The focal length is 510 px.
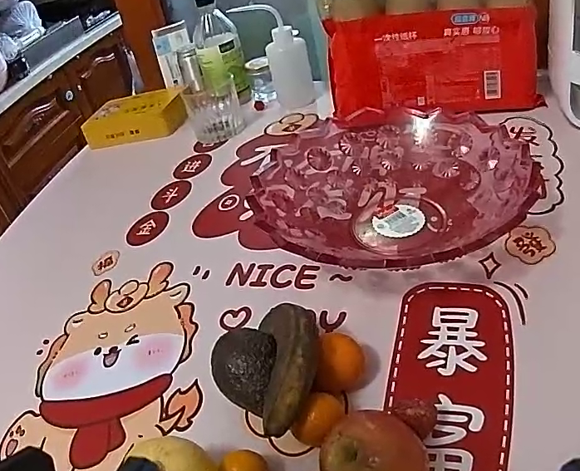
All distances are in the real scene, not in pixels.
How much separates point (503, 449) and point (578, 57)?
1.560 feet

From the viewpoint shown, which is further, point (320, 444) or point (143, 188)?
point (143, 188)

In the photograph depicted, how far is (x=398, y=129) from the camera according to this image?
0.57 m

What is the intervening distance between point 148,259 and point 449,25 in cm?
46.7

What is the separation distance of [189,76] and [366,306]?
588mm

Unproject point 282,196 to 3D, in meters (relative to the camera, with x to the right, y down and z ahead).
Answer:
(-0.008, -0.039, 0.510)

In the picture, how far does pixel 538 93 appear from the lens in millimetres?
662

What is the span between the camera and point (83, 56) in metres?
1.79

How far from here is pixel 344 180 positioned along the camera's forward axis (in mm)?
565

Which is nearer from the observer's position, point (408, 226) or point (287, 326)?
point (287, 326)

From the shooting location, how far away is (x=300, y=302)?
457 mm

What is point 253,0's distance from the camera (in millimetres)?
835

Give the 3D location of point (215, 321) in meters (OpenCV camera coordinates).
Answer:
(-0.070, 0.078, 0.463)

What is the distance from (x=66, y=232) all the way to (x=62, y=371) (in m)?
0.26

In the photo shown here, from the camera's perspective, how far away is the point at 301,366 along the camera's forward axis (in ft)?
1.06

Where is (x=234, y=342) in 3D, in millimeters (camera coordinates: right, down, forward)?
(-42, 79, 371)

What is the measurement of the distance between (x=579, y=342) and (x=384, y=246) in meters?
0.21

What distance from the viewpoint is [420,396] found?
0.35m

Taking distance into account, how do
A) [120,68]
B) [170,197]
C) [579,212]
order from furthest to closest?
[120,68], [170,197], [579,212]

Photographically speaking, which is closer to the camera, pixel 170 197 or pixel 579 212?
pixel 579 212

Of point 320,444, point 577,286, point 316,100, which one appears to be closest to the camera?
point 320,444

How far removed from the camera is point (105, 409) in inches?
16.24

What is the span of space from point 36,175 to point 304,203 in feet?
4.67
